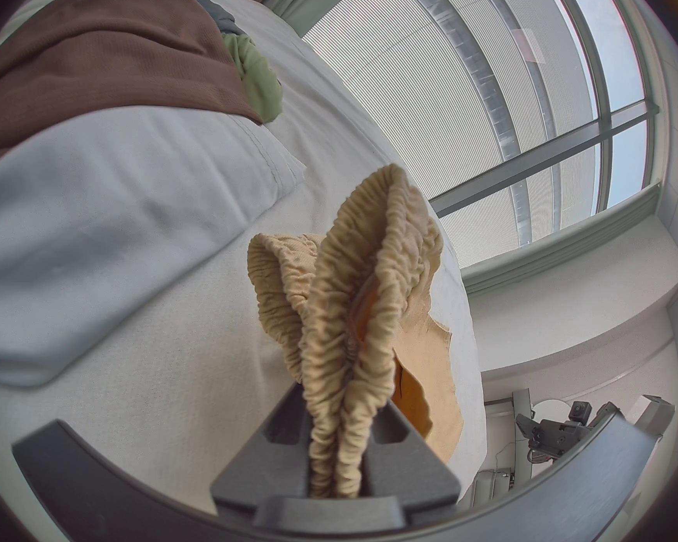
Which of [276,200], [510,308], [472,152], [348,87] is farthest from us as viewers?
[510,308]

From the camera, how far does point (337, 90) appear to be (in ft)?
1.644

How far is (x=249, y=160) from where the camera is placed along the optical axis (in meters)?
0.124

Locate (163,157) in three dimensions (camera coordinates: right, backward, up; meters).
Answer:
(-0.088, -0.071, 0.057)

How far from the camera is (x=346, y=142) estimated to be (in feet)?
1.159

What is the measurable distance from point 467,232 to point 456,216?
0.205 m

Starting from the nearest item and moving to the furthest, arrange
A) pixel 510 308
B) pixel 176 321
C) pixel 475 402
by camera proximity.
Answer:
pixel 176 321, pixel 475 402, pixel 510 308

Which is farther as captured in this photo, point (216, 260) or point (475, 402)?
point (475, 402)

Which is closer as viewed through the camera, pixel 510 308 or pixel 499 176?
pixel 499 176

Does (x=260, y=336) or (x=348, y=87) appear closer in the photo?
(x=260, y=336)

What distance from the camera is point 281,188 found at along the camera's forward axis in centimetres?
15.8

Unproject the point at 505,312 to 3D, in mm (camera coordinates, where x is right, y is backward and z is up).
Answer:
(1578, -1580, -408)

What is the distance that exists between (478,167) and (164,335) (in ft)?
5.389

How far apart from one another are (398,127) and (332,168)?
1.050 metres

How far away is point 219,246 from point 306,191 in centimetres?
12.5

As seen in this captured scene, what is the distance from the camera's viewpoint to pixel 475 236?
144.7 centimetres

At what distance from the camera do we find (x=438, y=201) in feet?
4.344

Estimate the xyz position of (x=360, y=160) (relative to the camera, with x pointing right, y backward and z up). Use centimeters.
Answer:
(4.5, -37.5, 22.4)

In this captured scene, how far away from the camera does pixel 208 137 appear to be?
95 mm

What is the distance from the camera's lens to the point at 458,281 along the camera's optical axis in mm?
954

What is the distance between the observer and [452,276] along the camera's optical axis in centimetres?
84.9

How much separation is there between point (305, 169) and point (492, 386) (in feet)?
8.565

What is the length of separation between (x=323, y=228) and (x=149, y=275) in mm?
163
